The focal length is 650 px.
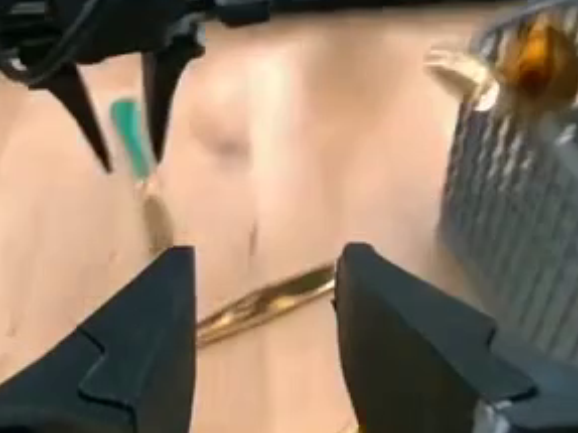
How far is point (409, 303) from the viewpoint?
88 millimetres

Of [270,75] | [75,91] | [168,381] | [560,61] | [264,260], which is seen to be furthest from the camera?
[270,75]

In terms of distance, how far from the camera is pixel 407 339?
8.0 cm

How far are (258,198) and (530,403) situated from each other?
38.4 cm

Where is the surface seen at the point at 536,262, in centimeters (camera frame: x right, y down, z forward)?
(11.2, 2.0, 31.9)

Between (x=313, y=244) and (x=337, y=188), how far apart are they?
0.056 m

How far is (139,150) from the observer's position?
47.9 cm

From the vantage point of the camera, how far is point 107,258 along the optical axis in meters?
0.402

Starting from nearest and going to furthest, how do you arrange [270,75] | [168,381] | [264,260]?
[168,381]
[264,260]
[270,75]

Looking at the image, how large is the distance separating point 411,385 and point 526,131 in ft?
0.807

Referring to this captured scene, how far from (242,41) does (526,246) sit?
357 mm

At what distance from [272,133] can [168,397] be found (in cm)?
42.4

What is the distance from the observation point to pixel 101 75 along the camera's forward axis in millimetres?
555

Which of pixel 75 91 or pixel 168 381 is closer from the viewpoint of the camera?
pixel 168 381

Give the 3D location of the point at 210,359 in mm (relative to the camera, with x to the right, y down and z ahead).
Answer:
(-43, 76, 355)

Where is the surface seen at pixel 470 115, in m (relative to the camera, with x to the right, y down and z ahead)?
(0.092, -0.053, 0.349)

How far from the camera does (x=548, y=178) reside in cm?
29.3

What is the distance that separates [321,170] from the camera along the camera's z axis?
0.467m

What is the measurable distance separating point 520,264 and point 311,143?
0.649 ft

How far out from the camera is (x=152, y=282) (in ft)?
0.295

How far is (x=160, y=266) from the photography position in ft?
0.316

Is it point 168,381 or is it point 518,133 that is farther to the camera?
point 518,133

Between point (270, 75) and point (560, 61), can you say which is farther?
point (270, 75)
